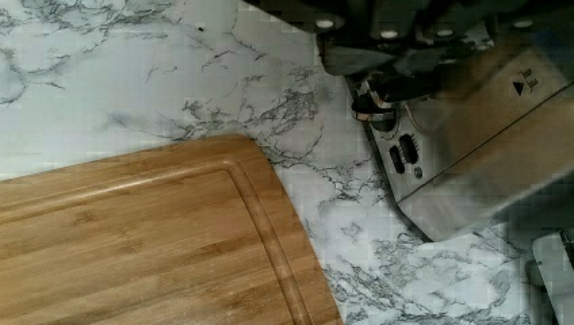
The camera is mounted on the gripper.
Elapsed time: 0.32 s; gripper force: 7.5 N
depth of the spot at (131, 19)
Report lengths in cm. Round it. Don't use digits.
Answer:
thirty centimetres
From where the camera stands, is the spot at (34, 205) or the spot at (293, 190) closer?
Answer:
the spot at (34, 205)
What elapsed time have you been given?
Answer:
0.32 s
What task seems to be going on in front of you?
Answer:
Unclear, maybe kitchen work
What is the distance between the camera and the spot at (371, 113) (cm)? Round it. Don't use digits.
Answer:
twenty-three centimetres
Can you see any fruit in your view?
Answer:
No, there isn't any fruit in view.
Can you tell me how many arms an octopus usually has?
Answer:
An octopus usually has eight arms.
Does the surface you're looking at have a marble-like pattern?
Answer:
Yes, it does
